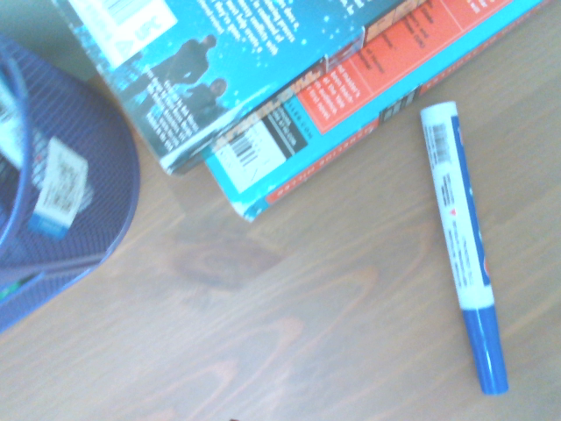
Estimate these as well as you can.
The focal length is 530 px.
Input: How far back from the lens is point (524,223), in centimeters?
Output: about 26.7 cm
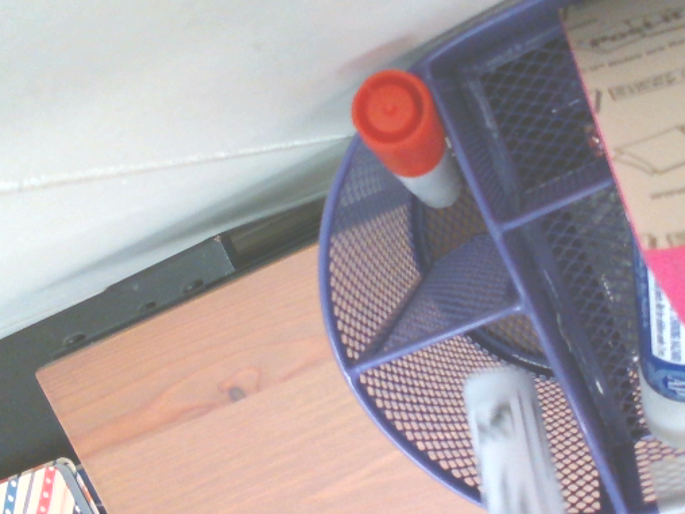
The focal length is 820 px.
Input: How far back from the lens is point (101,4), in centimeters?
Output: about 7.3 cm
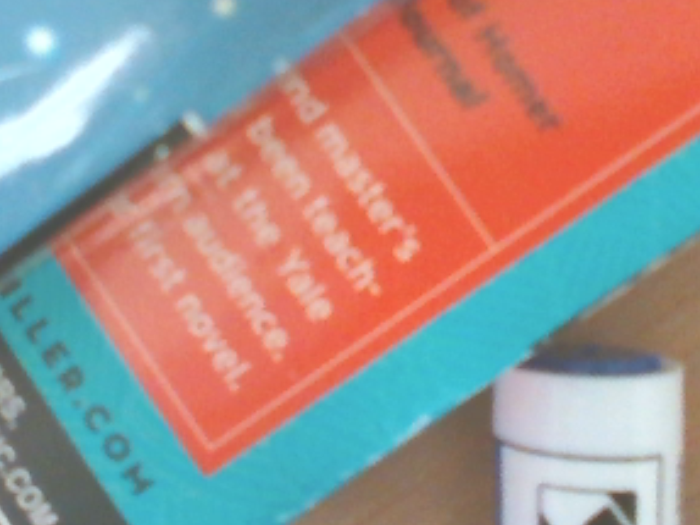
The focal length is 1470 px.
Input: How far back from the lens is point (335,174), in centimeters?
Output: about 11.7 cm
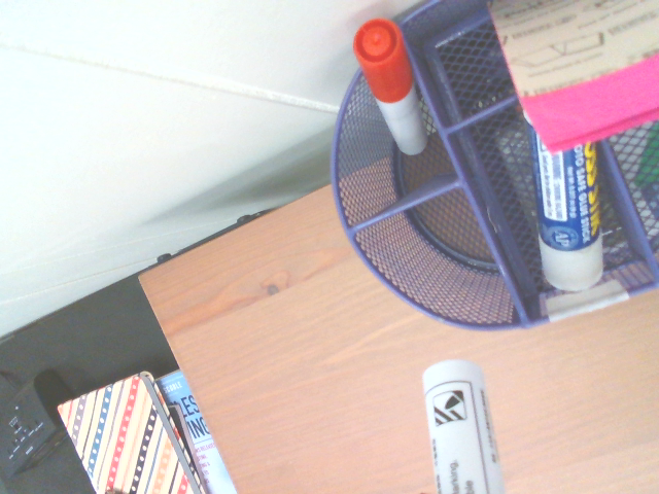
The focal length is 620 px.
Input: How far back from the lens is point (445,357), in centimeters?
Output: about 32.5 cm
